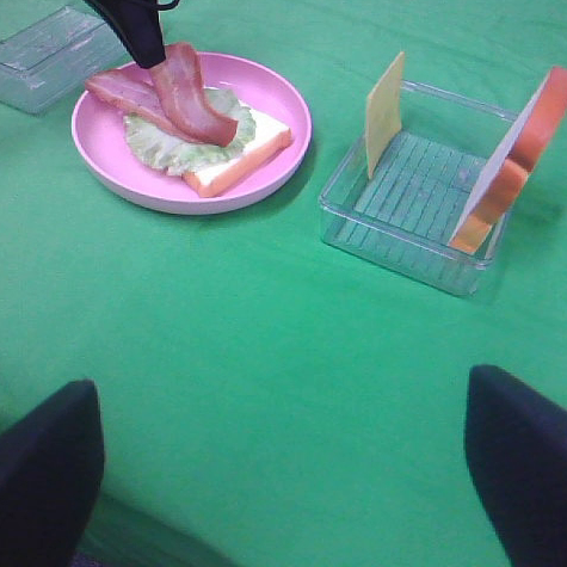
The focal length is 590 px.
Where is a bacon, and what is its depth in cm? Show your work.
Position in the image: (178, 84)
Edge pixels: (166, 58), (216, 143)
Apparent size = √((216 − 166)² + (143 − 58)²) = 99 px
Real size ≈ 8.4 cm
Distance = focal length × real size / apparent size = 590 × 8.4 / 99 = 50.1 cm
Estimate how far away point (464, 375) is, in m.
0.41
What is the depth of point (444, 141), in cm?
57.1
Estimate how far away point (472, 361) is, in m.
0.41
